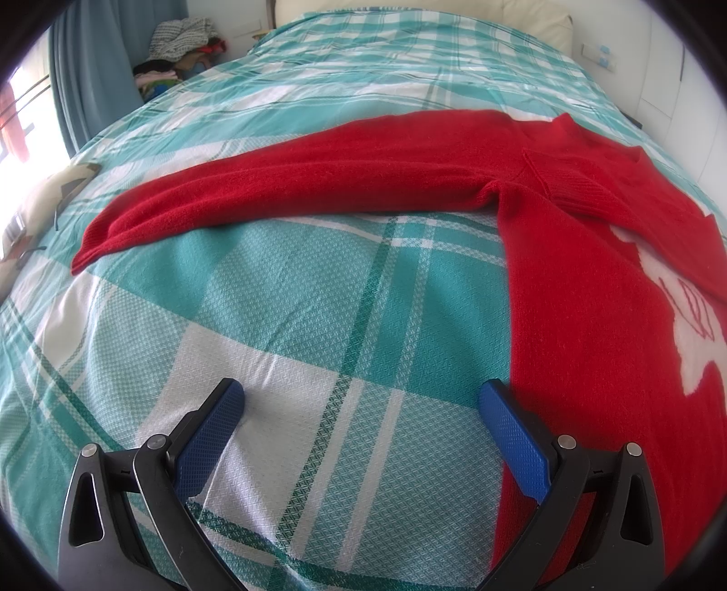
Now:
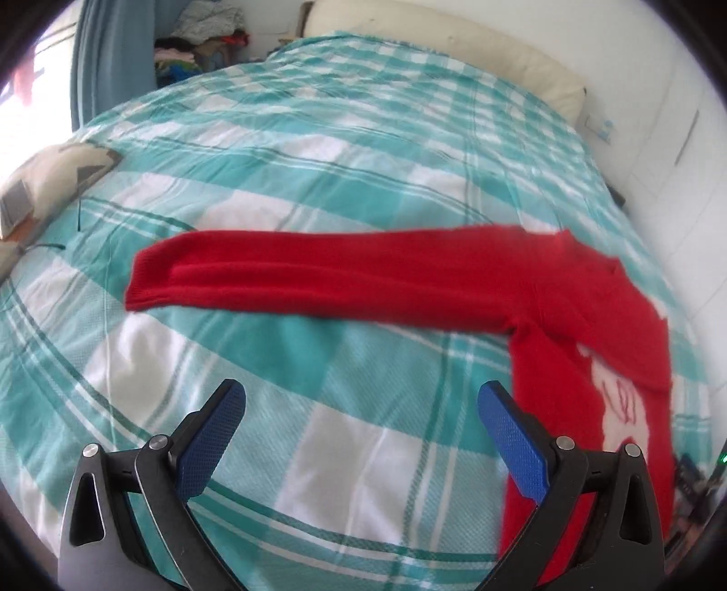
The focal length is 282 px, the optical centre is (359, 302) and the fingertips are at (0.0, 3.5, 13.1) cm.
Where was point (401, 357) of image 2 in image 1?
[309, 252]
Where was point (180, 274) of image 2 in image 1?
[115, 226]
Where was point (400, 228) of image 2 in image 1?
[332, 126]
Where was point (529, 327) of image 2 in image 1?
[521, 193]
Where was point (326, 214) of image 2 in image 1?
[253, 139]
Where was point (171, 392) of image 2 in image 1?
[85, 335]
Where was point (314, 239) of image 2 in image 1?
[231, 159]
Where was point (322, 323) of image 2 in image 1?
[220, 231]
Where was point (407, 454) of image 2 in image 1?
[308, 396]
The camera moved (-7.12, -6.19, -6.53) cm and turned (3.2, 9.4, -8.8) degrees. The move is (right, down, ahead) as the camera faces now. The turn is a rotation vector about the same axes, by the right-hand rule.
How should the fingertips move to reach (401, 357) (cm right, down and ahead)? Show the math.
In image 1: (309, 252)
Lens distortion: small
Corrected for the turn = (309, 252) rotated by (-3.2, -9.4, 8.8) degrees = (268, 255)
Parallax in x = 268 - 401 = -133 px
Pixels from centre = 268 - 359 = -91 px
Depth = (focal length * move right - pixels from centre * move ahead) / parallax = (282 * (-7.12) - (-91) * (-6.53)) / (-133) = (-2007.84 - 594.23) / (-133) = -2602.07 / (-133) = 19.6 cm
Right of the camera = (x - centre x) * depth / focal length = (401 - 359) * 19.6 / 282 = 2.9 cm
Down from the camera = (y - centre y) * depth / focal length = (357 - 302) * 19.6 / 282 = 3.8 cm
Offset = (right, down, depth) - fingertips = (2.9, 3.8, 19.6) - (0.0, 3.5, 13.1) = (2.9, 0.3, 6.5) cm
If I closed now, would that point be between the fingertips? no
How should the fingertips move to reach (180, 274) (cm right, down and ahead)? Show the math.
In image 1: (115, 226)
Lens distortion: too large to triangulate
Depth by eye: about 19.4 cm
Right of the camera: about -14.4 cm
Down from the camera: about -2.3 cm
Offset = (right, down, depth) - fingertips = (-14.4, -2.3, 19.4) - (0.0, 3.5, 13.1) = (-14.4, -5.8, 6.3) cm
If I closed now, would that point be between the fingertips? no
